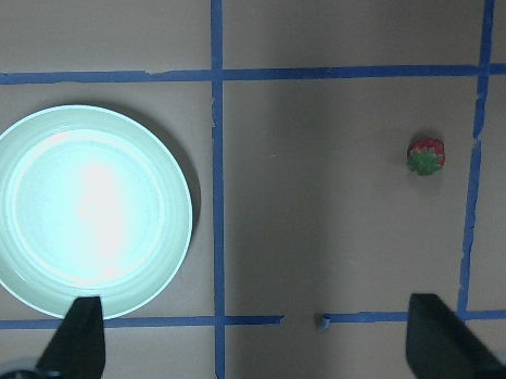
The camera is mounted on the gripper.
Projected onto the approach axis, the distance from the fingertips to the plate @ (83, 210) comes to 30.4 cm.
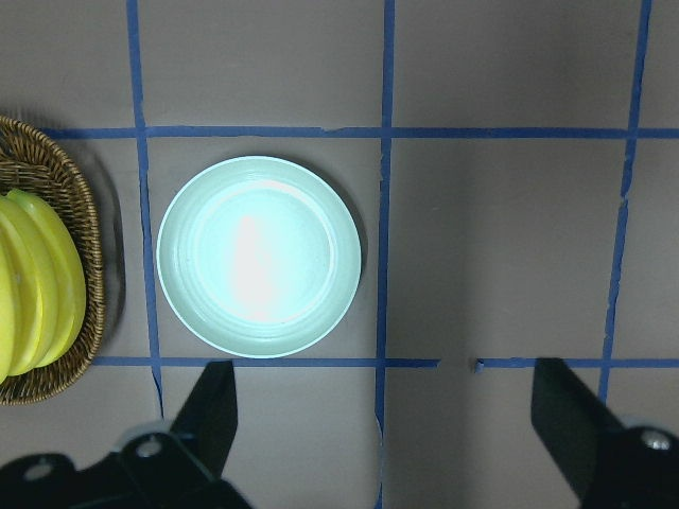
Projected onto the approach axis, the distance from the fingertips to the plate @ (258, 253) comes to 33.4 cm.
